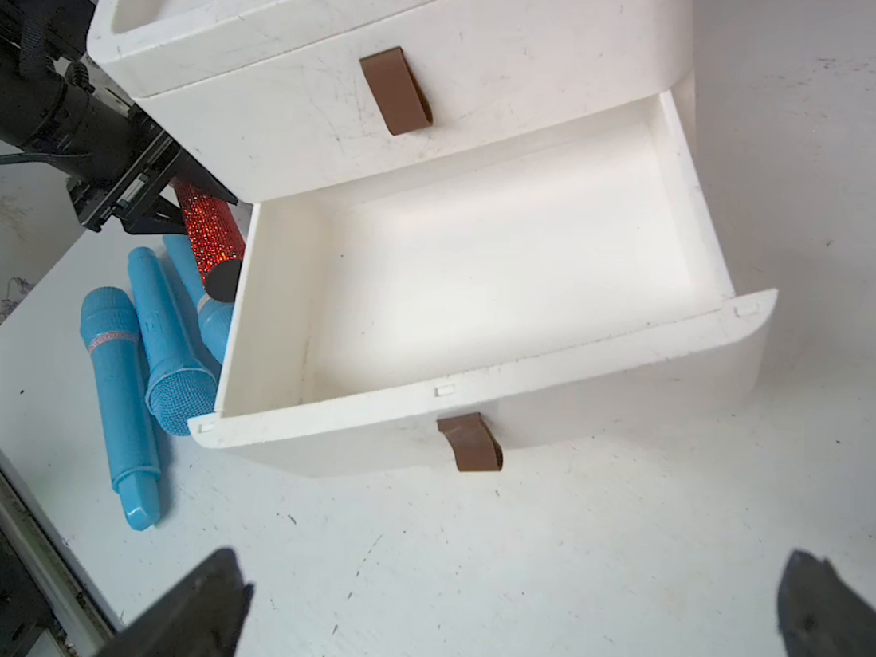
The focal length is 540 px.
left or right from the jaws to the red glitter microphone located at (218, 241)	left
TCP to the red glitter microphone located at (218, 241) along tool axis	28.7 centimetres
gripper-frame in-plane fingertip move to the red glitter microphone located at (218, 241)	20.4 centimetres to the left and 6.2 centimetres down
